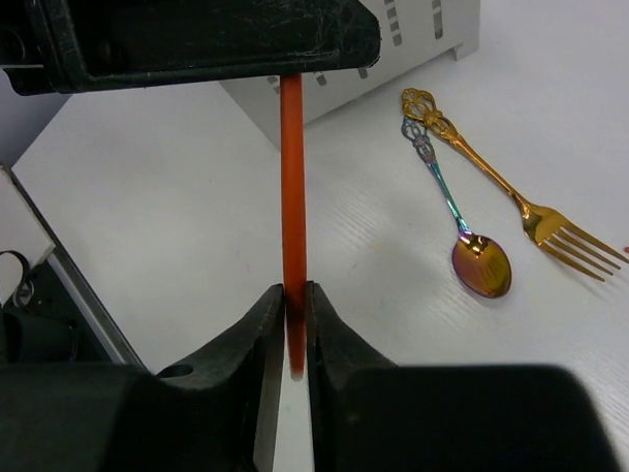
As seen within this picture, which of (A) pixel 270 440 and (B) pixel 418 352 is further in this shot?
(B) pixel 418 352

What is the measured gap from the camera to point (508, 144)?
304 millimetres

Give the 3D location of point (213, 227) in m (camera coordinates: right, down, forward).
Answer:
(-0.093, -0.008, 0.374)

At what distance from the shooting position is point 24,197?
18.78 inches

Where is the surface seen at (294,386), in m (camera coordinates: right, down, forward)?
(-0.015, 0.114, 0.307)

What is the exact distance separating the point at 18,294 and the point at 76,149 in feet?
0.573

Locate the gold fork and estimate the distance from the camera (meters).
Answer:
[494, 178], 0.298 meters

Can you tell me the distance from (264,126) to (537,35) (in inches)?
8.93

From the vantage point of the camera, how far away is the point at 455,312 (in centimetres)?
28.4

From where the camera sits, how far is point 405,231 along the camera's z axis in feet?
1.024

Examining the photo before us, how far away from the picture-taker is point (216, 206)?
379mm

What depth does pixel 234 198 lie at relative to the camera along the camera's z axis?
1.229 ft

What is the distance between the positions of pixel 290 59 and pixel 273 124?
0.226 m

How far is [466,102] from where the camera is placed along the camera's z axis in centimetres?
32.4

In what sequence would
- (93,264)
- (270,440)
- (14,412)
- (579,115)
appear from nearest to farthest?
1. (14,412)
2. (270,440)
3. (579,115)
4. (93,264)

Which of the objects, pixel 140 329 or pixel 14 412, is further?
pixel 140 329

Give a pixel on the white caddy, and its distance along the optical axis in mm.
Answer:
(421, 32), 298 mm

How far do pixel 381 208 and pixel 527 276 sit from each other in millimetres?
114

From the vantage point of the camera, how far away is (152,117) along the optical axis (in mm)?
442
